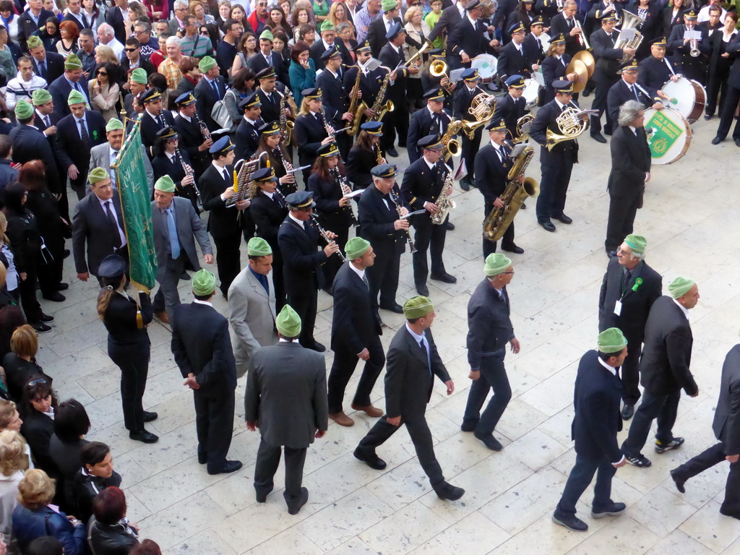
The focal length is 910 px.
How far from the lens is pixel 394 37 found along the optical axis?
12.8 m

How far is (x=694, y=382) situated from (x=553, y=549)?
5.39ft

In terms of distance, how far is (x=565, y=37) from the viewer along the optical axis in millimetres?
13672

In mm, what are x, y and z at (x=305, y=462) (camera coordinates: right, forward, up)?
(-537, 7578, -1539)

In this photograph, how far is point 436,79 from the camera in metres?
12.7

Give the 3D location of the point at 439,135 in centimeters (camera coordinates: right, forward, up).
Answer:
(77, 1020, 159)

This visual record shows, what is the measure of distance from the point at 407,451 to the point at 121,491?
2.97 m

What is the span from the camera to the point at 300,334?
28.4ft

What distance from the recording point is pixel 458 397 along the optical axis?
8.28 meters

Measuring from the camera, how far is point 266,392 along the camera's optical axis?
21.4 ft

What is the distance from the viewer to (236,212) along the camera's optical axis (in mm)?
9242

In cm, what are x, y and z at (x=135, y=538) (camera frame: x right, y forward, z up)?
(-136, 530, -152)

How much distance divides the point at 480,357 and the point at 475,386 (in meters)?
0.45

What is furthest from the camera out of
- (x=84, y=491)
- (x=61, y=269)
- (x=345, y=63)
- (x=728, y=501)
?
(x=345, y=63)

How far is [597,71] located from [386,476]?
8.06m

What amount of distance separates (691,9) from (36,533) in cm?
1212

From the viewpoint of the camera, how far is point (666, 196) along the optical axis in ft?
38.6

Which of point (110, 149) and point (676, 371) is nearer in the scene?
point (676, 371)

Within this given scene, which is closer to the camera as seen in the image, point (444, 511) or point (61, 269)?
point (444, 511)

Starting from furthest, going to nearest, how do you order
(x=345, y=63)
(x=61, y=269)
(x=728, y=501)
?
(x=345, y=63) → (x=61, y=269) → (x=728, y=501)

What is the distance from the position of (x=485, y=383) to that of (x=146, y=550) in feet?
11.7

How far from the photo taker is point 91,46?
12.2m

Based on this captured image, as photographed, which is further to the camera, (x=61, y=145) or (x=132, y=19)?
(x=132, y=19)
